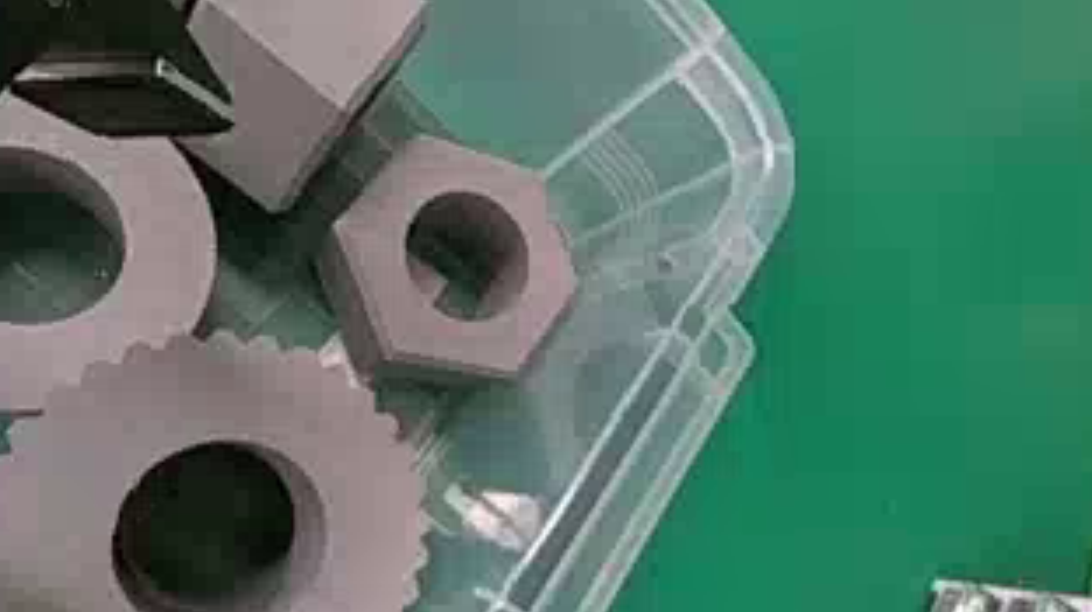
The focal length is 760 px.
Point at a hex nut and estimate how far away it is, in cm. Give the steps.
Position in the image: (446, 194)
Opposite edges: (353, 205), (543, 337)
Size in pixels = √((543 - 353)² + (337 - 205)²) = 231 px
Real size ≈ 8.3 cm
Depth = focal length × real size / size in pixels = 760 × 8.3 / 231 = 27.3 cm
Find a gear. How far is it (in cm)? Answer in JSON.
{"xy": [61, 603], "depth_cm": 17.1}
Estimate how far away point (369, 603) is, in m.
0.203
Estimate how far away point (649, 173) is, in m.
0.291
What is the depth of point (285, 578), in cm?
21.9
